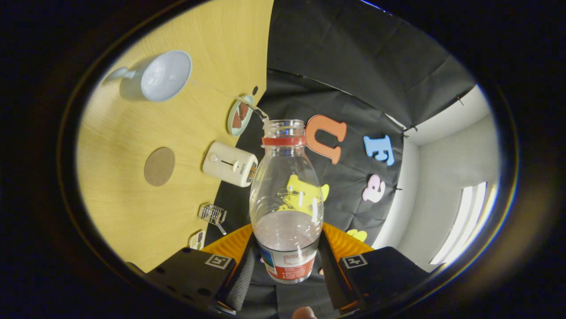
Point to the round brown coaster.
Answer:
[159,166]

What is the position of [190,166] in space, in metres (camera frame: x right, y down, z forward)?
(-0.275, 0.006, 0.346)

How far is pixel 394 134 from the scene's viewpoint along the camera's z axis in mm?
1110

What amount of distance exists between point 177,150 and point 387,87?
129.5cm

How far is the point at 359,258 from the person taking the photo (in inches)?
2.45

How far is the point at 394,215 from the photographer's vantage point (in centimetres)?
116.3

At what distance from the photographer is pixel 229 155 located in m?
0.418

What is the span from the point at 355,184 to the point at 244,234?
1010 mm

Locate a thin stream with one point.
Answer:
[254, 108]

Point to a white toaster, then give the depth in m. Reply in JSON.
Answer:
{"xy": [230, 163], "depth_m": 0.415}

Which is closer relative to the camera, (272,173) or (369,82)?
(272,173)

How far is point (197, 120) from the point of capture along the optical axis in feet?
1.001

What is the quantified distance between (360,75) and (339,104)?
33.8 cm

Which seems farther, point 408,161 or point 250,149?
point 408,161

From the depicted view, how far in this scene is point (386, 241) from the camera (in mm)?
1136

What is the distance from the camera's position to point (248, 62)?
1.241ft

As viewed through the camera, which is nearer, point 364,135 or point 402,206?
point 364,135

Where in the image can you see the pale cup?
(157, 76)

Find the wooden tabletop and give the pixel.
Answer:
(132, 212)

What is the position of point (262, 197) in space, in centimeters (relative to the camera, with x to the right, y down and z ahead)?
(-1.7, 2.6, 9.6)

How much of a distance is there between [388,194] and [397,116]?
85.2 cm

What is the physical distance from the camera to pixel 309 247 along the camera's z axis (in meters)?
0.098
